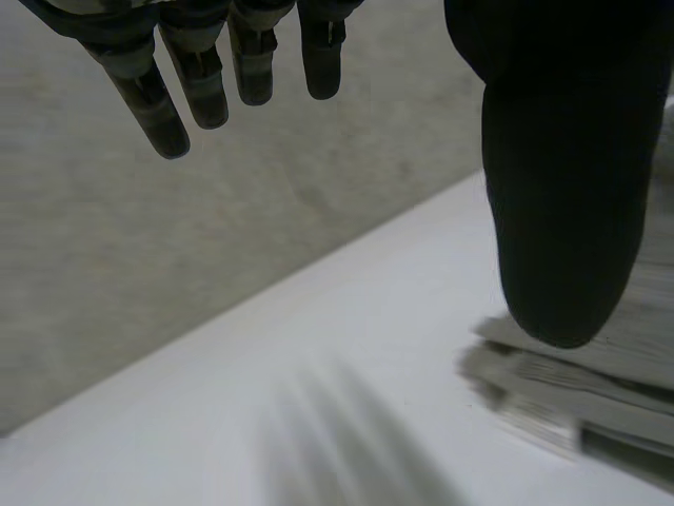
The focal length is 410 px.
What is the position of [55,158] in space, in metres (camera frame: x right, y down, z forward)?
(-0.394, -0.136, 0.570)

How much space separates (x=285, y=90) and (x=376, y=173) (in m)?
0.208

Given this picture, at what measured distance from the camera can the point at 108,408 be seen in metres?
0.537

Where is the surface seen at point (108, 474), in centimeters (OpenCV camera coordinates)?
(-23.1, 22.0, 41.2)

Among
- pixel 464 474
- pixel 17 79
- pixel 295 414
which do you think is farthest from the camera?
pixel 17 79

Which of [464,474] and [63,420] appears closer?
[464,474]

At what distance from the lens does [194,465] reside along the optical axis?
377mm

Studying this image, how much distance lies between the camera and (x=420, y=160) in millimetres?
765

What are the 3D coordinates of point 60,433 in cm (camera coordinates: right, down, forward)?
(-35.8, 22.9, 52.8)

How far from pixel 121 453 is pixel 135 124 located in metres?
0.437

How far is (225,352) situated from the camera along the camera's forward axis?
21.59 inches

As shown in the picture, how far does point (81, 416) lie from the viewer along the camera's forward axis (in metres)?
0.547

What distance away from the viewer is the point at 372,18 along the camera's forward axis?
0.691 metres

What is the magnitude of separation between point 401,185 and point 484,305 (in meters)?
0.381

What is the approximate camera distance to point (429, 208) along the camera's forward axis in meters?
0.739

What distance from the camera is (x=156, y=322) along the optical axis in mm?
650

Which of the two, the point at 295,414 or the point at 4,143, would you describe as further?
the point at 4,143

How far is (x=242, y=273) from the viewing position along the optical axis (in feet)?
2.245

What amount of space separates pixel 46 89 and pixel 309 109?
1.210ft

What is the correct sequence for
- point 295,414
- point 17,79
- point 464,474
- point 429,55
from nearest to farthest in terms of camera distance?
point 464,474
point 295,414
point 17,79
point 429,55

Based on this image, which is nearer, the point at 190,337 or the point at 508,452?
the point at 508,452

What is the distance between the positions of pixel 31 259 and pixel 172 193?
0.214 meters

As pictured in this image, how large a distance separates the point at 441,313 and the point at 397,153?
39.2cm
